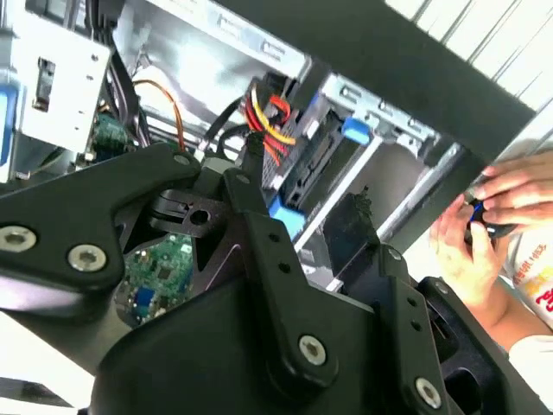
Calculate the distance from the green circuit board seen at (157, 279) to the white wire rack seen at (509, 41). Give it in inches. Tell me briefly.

Straight line: 19.1 inches.

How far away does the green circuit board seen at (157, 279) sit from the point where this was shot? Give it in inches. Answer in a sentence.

I'd estimate 18.0 inches.

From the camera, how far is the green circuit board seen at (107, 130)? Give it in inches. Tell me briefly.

Looks like 13.1 inches.

